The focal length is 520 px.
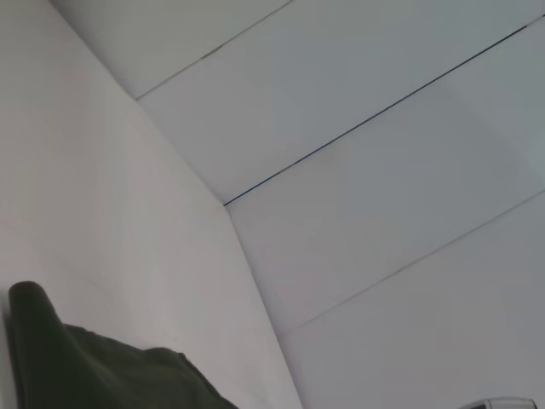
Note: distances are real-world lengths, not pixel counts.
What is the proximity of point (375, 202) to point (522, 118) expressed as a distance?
1.104 feet

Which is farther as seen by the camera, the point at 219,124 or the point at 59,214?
the point at 219,124

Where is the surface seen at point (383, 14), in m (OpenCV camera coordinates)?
(0.232, -0.384, 1.039)

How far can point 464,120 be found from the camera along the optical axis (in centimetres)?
111.6

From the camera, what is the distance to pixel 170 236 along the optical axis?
74.7 cm

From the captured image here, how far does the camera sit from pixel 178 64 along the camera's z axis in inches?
37.94

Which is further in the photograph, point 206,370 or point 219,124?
point 219,124

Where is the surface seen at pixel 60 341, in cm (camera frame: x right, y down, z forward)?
(-13.4, 8.7, 34.2)

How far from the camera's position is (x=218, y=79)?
1016mm

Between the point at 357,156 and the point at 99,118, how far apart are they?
63.6 cm

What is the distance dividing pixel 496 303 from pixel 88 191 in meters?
0.704

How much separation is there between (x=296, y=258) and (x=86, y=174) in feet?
2.040

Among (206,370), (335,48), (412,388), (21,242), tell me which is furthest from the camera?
(335,48)

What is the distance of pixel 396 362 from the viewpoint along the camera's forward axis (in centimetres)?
92.3

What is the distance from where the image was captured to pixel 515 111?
3.529 ft

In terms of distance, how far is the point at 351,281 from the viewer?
1042mm

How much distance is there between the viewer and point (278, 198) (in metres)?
1.226

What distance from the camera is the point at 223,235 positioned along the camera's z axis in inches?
42.42

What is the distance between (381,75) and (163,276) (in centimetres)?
74.0

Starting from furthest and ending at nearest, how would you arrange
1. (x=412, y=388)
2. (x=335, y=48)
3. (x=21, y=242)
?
(x=335, y=48), (x=412, y=388), (x=21, y=242)

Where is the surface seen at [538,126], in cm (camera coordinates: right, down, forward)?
(53.8, -16.2, 103.8)

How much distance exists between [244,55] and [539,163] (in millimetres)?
599

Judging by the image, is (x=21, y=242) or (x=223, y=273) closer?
(x=21, y=242)
